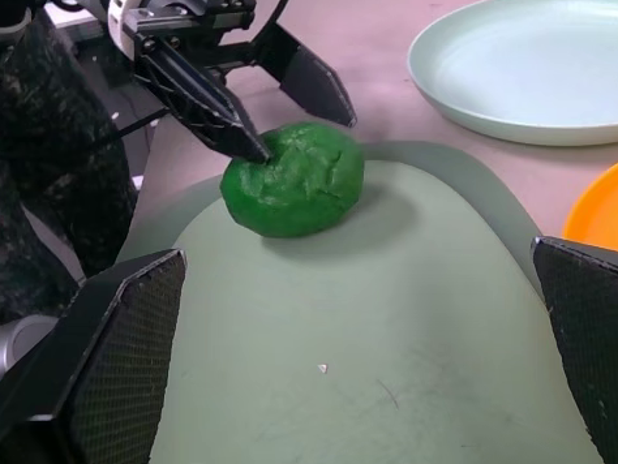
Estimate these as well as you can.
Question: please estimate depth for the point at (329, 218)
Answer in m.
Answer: Around 0.229 meters.

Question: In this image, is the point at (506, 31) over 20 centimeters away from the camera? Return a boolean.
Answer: true

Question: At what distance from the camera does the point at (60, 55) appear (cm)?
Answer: Roughly 66.2 centimeters.

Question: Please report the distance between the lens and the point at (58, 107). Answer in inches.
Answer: 26.2 inches, roughly.

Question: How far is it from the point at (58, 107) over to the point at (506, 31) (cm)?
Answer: Close to 55.5 centimeters.

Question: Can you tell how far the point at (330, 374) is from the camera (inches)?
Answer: 7.8 inches or so.

